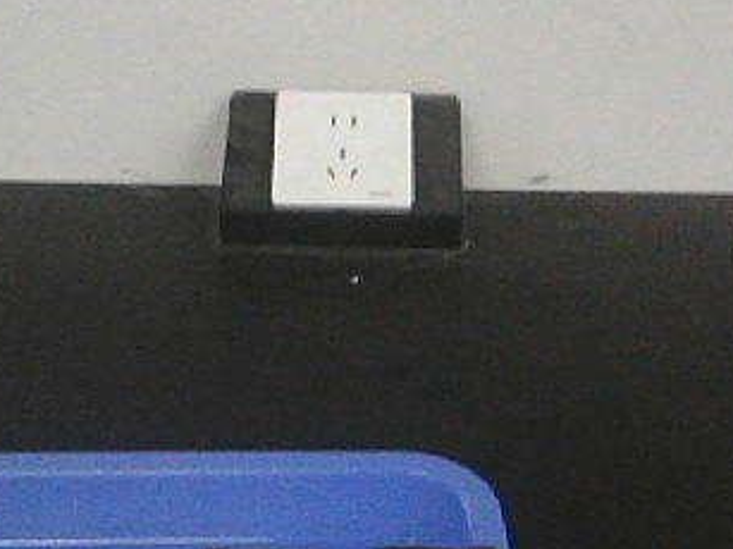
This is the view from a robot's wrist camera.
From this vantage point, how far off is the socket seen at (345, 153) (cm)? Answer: 69.6 cm
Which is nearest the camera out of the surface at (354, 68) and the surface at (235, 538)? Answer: the surface at (235, 538)
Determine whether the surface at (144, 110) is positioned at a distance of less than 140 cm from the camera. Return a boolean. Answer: true
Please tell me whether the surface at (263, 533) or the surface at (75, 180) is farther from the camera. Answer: the surface at (75, 180)
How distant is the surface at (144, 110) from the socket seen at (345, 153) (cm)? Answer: 14.8 cm
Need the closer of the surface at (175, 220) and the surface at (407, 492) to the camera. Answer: the surface at (407, 492)
